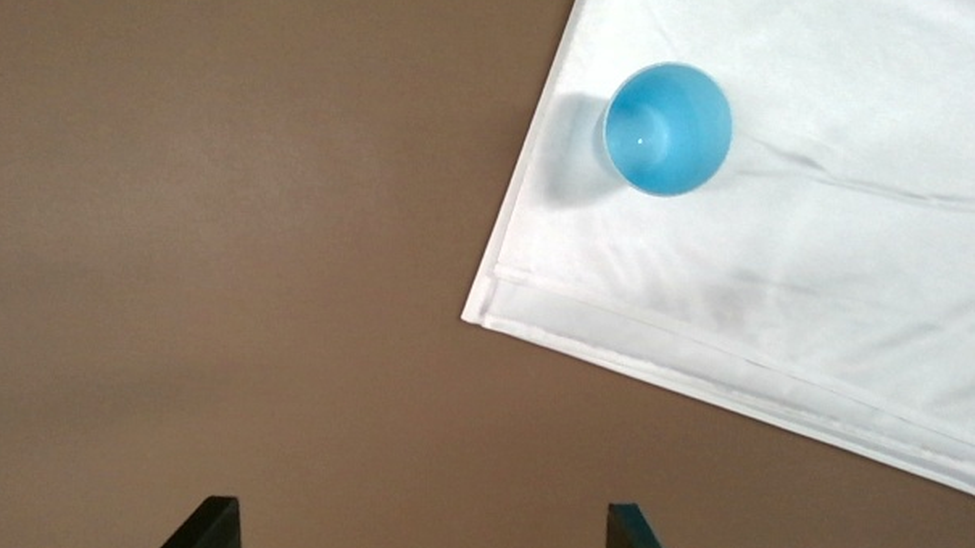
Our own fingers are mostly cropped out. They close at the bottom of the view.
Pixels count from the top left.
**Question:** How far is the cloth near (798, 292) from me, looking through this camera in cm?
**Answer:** Roughly 46.0 cm

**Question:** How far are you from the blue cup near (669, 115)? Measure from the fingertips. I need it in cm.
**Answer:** Roughly 35.7 cm

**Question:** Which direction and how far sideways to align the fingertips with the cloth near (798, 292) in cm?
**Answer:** Right: 25.7 cm

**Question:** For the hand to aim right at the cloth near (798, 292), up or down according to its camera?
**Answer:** Up

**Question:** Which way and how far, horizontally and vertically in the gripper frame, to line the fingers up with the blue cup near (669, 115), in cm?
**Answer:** Right: 15.1 cm, up: 16.2 cm

